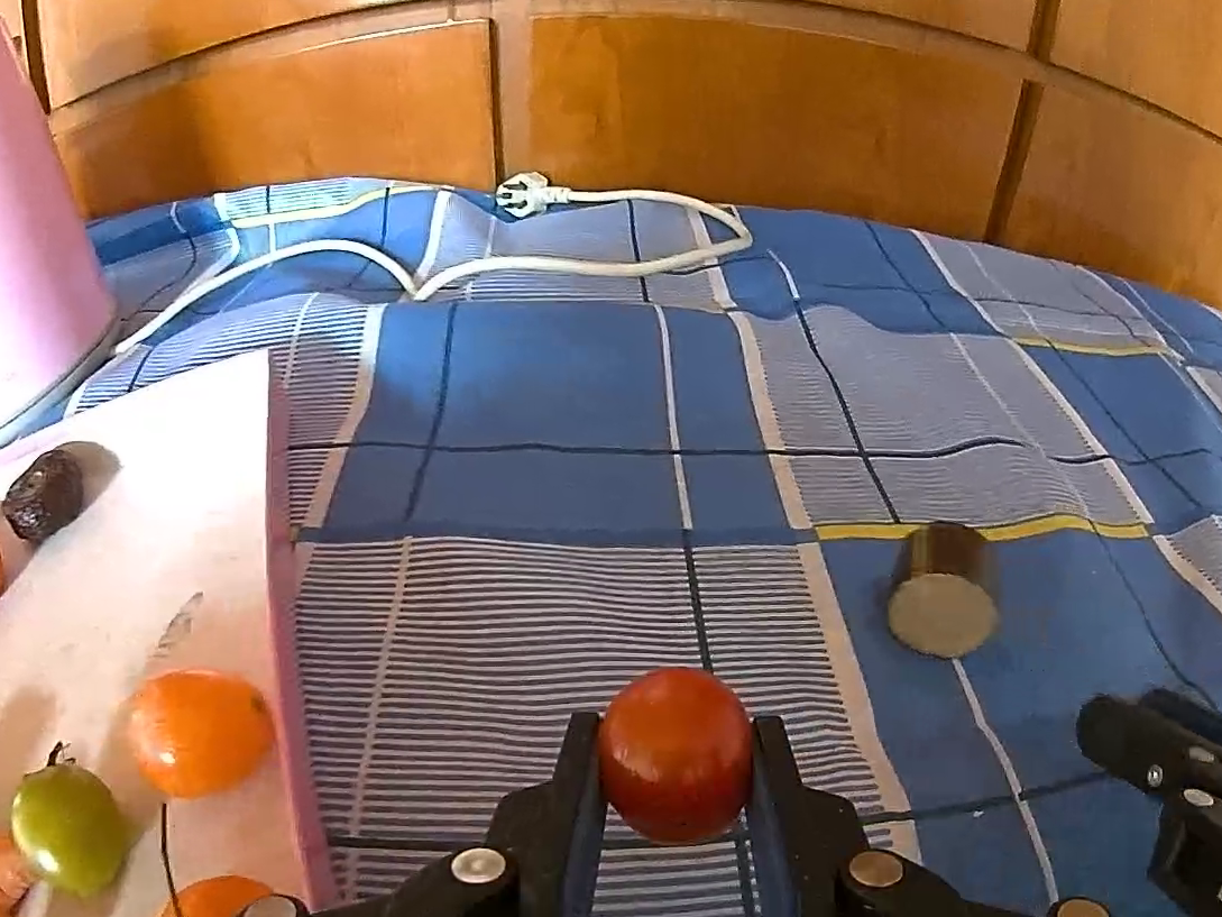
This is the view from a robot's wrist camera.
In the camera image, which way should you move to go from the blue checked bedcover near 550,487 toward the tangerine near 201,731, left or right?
left
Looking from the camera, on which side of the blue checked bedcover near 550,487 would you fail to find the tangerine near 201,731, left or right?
right
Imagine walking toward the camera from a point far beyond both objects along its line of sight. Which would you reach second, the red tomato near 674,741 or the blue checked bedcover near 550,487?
the red tomato
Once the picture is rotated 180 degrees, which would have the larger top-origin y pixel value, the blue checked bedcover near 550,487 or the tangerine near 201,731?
the blue checked bedcover
